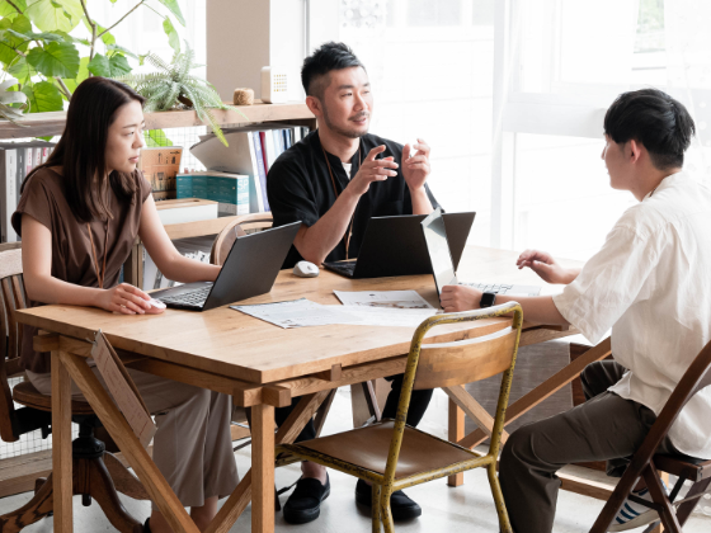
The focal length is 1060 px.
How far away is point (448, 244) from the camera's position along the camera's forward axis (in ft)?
9.19

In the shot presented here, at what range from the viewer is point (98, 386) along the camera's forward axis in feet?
7.70

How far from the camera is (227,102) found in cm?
444

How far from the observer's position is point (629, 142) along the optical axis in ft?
7.63

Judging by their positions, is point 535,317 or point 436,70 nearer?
point 535,317

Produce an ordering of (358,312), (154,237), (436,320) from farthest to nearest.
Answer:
(154,237) > (358,312) > (436,320)

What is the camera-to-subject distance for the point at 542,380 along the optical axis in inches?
142

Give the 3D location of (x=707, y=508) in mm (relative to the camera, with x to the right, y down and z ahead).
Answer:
(1064, 730, 3195)

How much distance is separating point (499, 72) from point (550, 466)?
1867 millimetres

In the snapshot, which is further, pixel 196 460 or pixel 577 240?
pixel 577 240

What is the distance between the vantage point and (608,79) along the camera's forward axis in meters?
3.50

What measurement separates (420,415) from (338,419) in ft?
3.01

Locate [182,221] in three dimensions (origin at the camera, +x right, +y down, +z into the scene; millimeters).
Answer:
(-591, -154, 3611)

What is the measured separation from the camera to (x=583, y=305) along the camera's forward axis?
2241 millimetres

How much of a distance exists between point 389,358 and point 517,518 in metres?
0.47

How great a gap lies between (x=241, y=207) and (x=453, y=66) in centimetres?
93

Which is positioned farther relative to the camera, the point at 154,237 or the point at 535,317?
the point at 154,237

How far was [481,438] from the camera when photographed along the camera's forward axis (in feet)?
9.53

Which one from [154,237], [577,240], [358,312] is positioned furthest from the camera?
[577,240]

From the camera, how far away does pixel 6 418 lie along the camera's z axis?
2721 millimetres

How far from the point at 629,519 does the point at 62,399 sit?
1324mm

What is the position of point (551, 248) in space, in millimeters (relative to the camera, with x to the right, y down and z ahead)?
(708, -66, 3819)

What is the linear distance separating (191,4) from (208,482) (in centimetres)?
426
